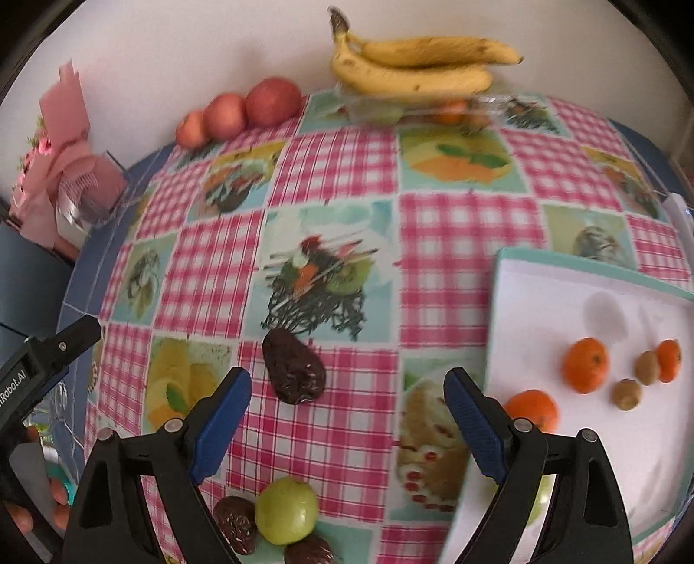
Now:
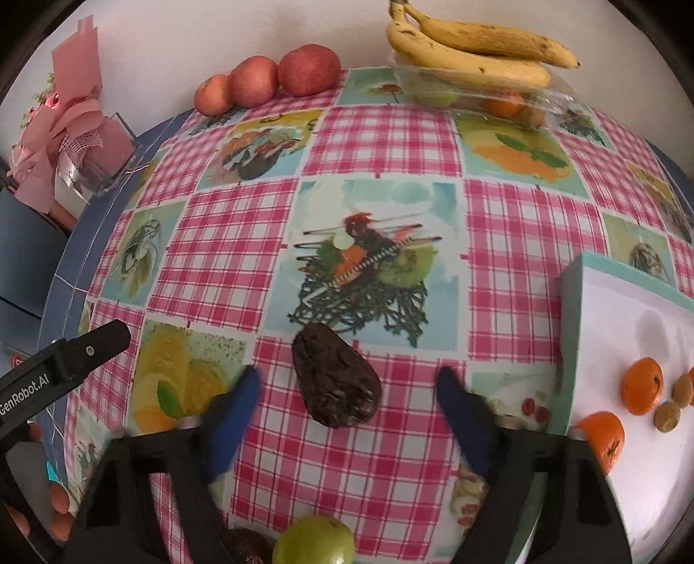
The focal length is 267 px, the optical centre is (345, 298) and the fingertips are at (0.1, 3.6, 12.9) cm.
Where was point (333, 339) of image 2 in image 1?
[288, 338]
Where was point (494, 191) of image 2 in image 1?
[427, 202]
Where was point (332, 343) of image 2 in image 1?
[288, 341]
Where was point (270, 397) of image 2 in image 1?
[251, 387]
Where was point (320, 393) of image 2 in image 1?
[278, 378]
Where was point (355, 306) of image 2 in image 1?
[309, 312]
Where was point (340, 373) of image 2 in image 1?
[292, 361]
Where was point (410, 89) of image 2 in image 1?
[356, 114]
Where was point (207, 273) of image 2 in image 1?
[199, 295]
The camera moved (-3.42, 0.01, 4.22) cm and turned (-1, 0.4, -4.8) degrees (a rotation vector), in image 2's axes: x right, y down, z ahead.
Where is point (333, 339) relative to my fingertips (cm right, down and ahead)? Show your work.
Same point in image 1: (288, 338)
Lens distortion: small
Without the rotation = (288, 338) rotated by (1, -0.4, 4.8) degrees = (283, 328)
Parallax in x = 283 - 333 = -50 px
Pixels from centre = 283 - 345 = -62 px
Depth = (focal length * move right - pixels from centre * move ahead) / parallax = (267 * (-3.42) - (-62) * 4.22) / (-50) = (-913.14 - (-261.64)) / (-50) = -651.5 / (-50) = 13.0 cm
Right of the camera = (x - centre x) * depth / focal length = (333 - 345) * 13.0 / 267 = -0.6 cm
Down from the camera = (y - centre y) * depth / focal length = (339 - 298) * 13.0 / 267 = 2.0 cm
From the fingertips = (right, down, depth) - fingertips = (-0.6, 2.0, 13.0) - (0.1, 3.6, 12.9) = (-0.7, -1.6, 0.1) cm
Between the fingers? maybe
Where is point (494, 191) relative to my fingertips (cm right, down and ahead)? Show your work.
Same point in image 1: (427, 202)
Lens distortion: too large to triangulate
Estimated depth: about 15.8 cm
Right of the camera: about 10.6 cm
Down from the camera: about -7.6 cm
From the fingertips = (right, down, depth) - fingertips = (10.6, -7.6, 15.8) - (0.1, 3.6, 12.9) = (10.5, -11.2, 2.9) cm
Between the fingers? no
